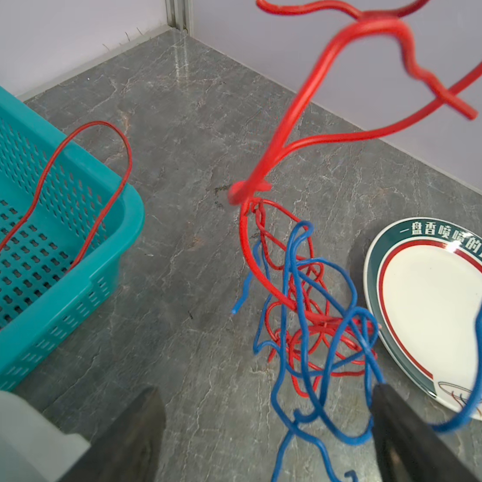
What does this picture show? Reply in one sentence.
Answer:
Tangled red and blue cords or wires hang above a gray marbled surface, with a teal plastic basket on the left and a white plate with a green and red rim on the right.
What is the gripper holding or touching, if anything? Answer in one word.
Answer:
Nothing
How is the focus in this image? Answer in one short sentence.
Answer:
Most of the scene is fairly clear, but the gripper fingers at the bottom edge are blurry.
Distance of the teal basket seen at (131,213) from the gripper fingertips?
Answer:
15.2 cm
